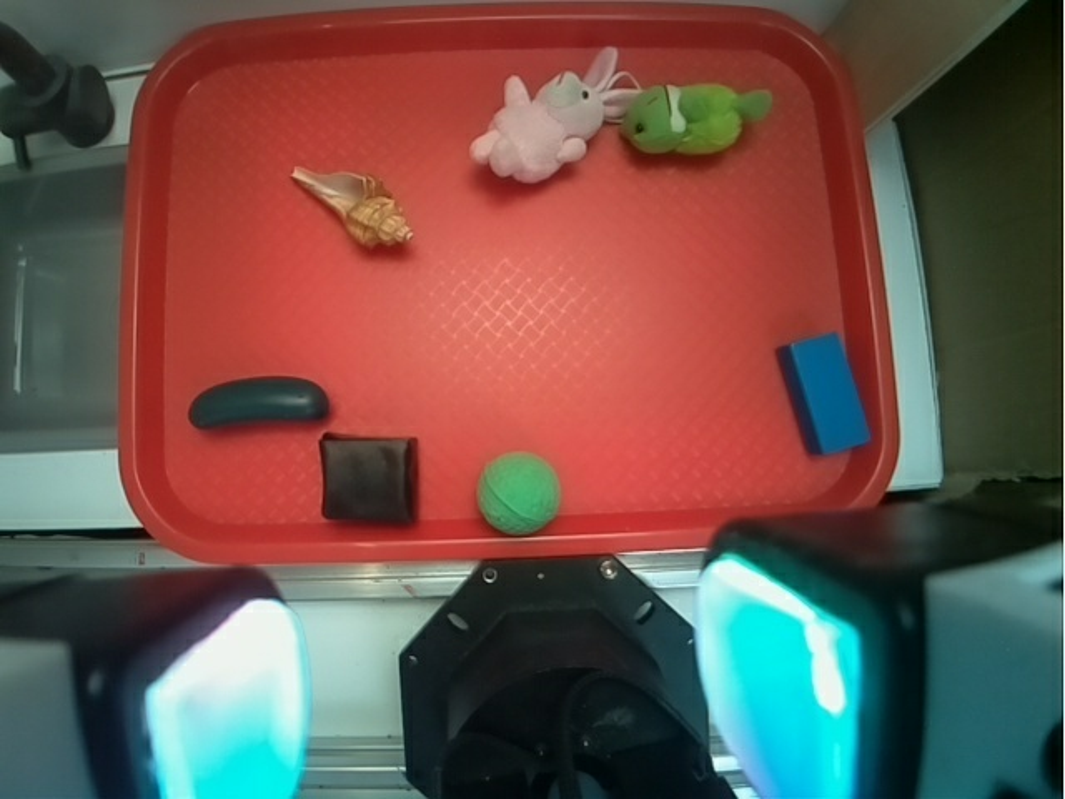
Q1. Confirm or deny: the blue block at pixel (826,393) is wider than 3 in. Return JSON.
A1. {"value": false}

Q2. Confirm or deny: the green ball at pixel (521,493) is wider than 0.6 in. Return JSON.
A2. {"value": true}

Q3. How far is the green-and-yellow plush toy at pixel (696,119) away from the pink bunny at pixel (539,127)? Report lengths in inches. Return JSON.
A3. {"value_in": 3.1}

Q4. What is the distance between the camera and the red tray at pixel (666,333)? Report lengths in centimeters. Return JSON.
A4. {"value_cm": 29.2}

